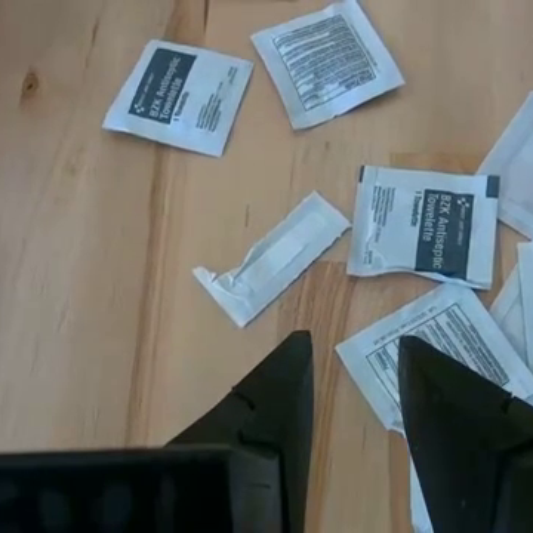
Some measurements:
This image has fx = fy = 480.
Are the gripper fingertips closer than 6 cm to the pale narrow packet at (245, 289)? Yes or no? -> no
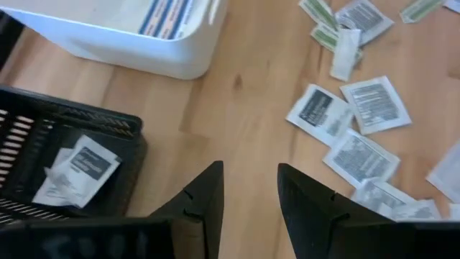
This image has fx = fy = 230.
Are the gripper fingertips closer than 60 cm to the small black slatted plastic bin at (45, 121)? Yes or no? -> yes
